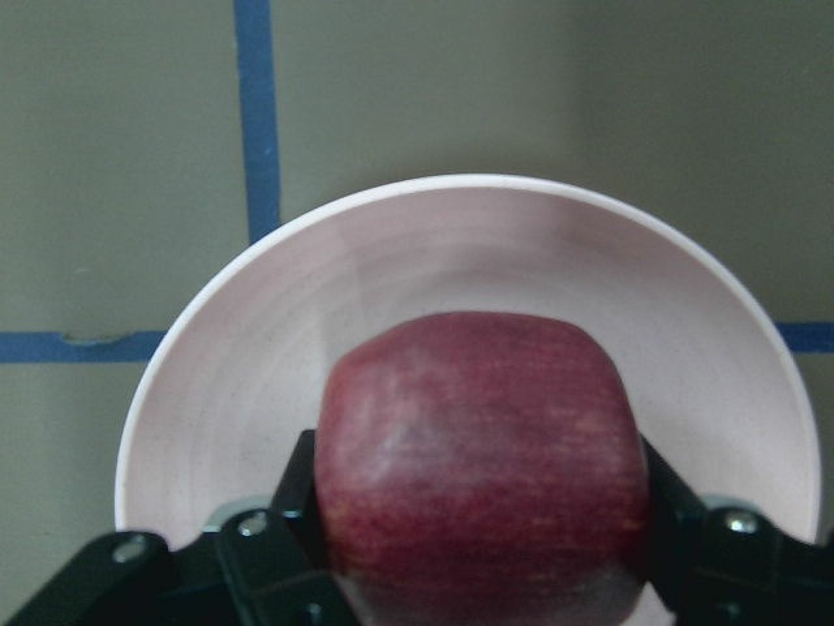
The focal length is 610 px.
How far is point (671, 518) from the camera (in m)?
0.110
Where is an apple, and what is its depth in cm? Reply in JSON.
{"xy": [482, 475], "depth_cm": 11.1}
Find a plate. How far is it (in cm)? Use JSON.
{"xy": [388, 254], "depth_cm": 16.8}
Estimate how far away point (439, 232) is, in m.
0.165
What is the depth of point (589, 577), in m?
0.115
